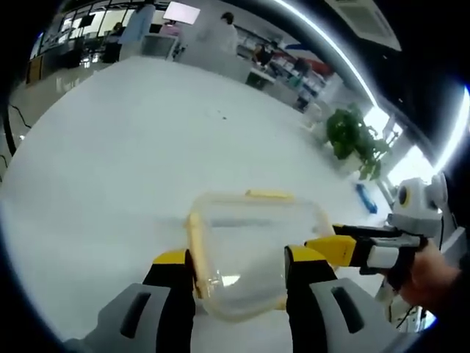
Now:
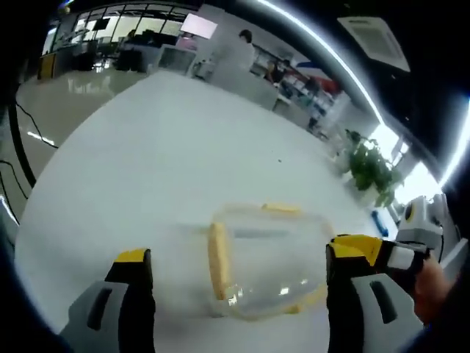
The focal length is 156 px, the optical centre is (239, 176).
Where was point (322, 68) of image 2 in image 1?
[312, 50]
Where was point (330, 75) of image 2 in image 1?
[321, 57]
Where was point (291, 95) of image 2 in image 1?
[278, 76]
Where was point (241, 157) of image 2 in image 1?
[180, 114]
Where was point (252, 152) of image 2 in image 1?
[195, 111]
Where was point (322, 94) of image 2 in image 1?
[312, 75]
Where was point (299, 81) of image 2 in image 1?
[288, 63]
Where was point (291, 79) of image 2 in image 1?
[281, 61]
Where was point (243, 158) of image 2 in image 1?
[181, 115]
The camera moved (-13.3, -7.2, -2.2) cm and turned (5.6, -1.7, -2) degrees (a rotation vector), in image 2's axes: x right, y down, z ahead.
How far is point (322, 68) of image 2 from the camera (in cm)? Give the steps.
In image 1: (312, 50)
Lens distortion: too large to triangulate
Depth by eye ≈ 350.0 cm
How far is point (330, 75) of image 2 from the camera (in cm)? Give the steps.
In image 1: (321, 57)
Lens distortion: too large to triangulate
Depth by eye ≈ 357.3 cm
